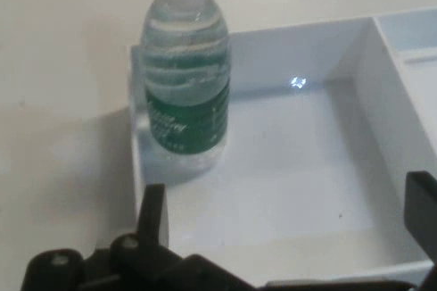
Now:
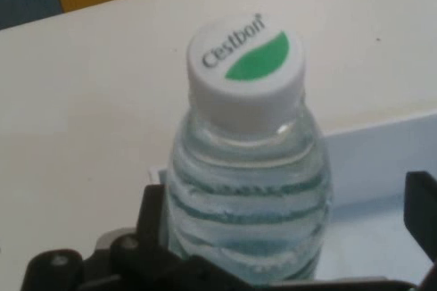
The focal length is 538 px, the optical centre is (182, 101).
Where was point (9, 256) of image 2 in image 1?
[30, 108]
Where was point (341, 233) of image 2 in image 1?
[247, 106]
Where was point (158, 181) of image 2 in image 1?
[128, 53]
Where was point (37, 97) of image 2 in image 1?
[52, 12]
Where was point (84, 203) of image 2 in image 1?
[81, 80]
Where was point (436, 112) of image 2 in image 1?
[303, 24]
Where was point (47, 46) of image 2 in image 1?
out of view
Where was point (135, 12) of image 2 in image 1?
out of view
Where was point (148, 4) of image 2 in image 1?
out of view
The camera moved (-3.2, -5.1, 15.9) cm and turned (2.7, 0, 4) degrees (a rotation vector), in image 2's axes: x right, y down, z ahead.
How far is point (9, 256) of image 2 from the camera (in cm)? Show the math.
Same point in image 1: (30, 108)
Lens distortion: small
Without the rotation = (30, 108) rotated by (-2.7, 0, -4) degrees = (31, 144)
Shift in y = 144 − 256 = -112 px
Pixels from centre = 144 − 101 = 43 px
Depth = (focal length × move down − pixels from centre × move ahead) ÷ shift = (538 × (-5.1) − 43 × 15.9) ÷ (-112) = (-2743.8 − 683.7) ÷ (-112) = -3427.5 ÷ (-112) = 30.6 cm
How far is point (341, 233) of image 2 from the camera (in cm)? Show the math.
Same point in image 1: (247, 106)
Lens distortion: small
Without the rotation = (247, 106) rotated by (-2.7, 0, -4) degrees = (248, 127)
Shift in y = 127 − 233 = -106 px
Pixels from centre = 127 − 101 = 26 px
Depth = (focal length × move down − pixels from centre × move ahead) ÷ shift = (538 × (-5.1) − 26 × 15.9) ÷ (-106) = (-2743.8 − 413.4) ÷ (-106) = -3157.2 ÷ (-106) = 29.8 cm
